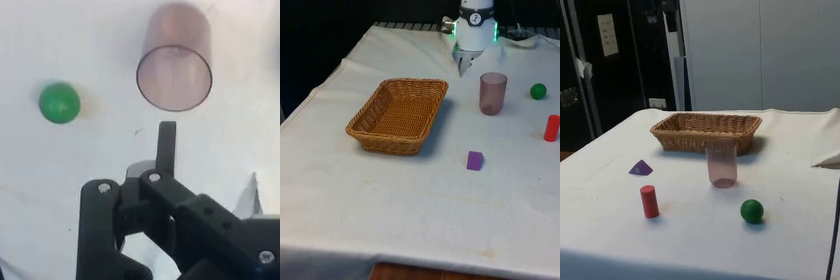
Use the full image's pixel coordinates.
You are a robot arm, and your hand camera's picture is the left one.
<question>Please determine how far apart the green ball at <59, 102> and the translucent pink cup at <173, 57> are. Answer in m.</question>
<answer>0.174</answer>
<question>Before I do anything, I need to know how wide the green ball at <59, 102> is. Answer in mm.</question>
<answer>44</answer>
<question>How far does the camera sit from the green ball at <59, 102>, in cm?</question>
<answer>59.7</answer>
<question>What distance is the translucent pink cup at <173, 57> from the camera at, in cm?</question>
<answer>47.9</answer>
